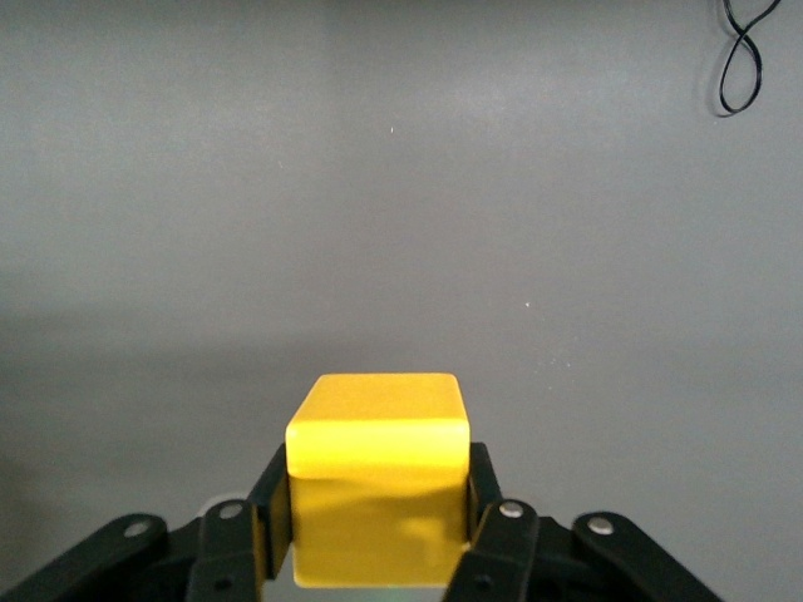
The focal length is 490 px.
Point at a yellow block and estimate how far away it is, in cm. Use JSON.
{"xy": [378, 442], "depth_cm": 12.7}
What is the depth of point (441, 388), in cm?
15.6
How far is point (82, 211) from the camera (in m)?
0.526
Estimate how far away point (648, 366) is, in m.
0.545
